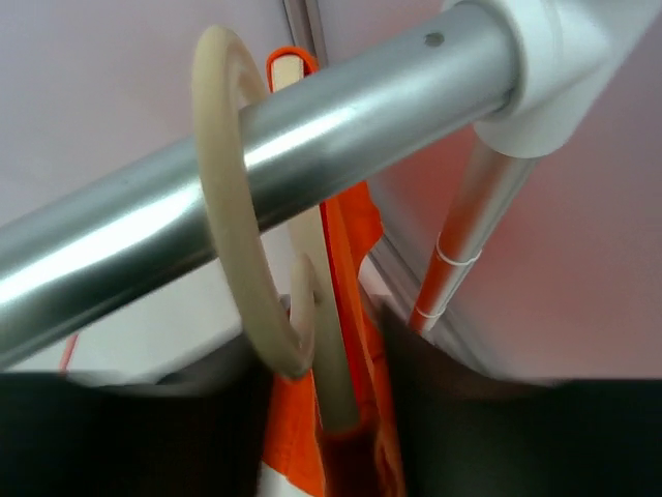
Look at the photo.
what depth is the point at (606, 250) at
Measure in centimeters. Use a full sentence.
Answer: The camera sees the point at (606, 250) at a depth of 23.8 centimeters.
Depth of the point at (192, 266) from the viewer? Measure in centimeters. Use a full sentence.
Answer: The estimated depth of the point at (192, 266) from the camera is 6.2 centimeters.
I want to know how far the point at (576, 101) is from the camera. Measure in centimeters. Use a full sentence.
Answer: The point at (576, 101) lies at roughly 7.9 centimeters from the camera.
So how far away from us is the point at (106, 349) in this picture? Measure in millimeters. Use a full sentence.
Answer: The point at (106, 349) has a depth from the camera of 583 millimeters.
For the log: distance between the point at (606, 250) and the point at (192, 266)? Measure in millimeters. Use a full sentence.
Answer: The vector from the point at (606, 250) to the point at (192, 266) has a length of 254 millimeters.
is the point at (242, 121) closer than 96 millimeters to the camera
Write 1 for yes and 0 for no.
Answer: 1
